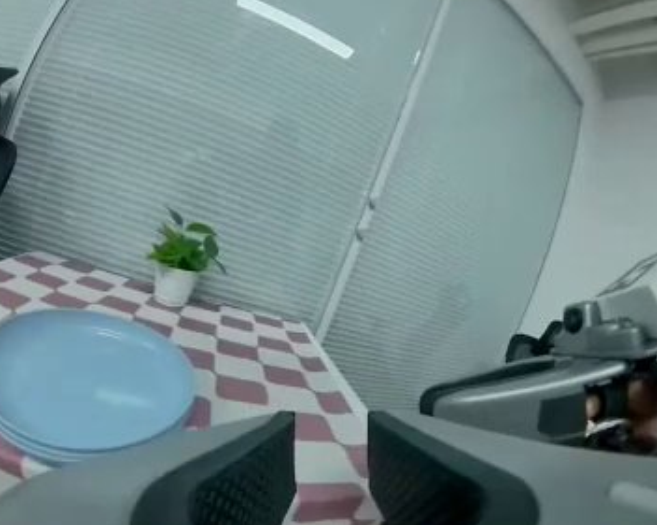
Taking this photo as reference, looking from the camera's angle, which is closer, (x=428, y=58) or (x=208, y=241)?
(x=208, y=241)

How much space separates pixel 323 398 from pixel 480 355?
1.100 m

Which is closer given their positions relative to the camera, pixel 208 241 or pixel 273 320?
pixel 208 241

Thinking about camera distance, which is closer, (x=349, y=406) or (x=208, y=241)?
(x=349, y=406)

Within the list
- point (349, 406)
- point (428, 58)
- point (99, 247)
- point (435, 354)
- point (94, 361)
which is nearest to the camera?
point (94, 361)

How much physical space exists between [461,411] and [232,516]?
10.8 cm

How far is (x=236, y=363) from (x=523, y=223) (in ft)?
4.426

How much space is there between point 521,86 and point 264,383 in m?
1.557

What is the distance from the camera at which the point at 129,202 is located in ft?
2.175

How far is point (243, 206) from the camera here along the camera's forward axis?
771 mm

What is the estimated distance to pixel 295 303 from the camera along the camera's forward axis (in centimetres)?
87.7

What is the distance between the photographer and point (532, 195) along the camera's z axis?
117.2cm

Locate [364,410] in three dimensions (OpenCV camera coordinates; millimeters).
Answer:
(67, 271, 475)

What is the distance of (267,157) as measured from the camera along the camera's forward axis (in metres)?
0.767

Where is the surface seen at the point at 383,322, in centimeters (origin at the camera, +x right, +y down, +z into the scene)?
(19.9, 21.6, 99.1)

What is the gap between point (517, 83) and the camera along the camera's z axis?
1.033 m

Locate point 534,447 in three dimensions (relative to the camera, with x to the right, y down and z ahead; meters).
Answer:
(0.060, 0.053, 0.061)

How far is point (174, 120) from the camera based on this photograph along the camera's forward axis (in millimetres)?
662

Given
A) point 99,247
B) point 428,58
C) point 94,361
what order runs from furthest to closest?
point 428,58 → point 99,247 → point 94,361

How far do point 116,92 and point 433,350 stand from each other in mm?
1408

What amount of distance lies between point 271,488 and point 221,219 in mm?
756

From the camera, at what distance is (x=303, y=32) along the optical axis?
2.359ft

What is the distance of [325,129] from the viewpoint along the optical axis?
2.640 ft
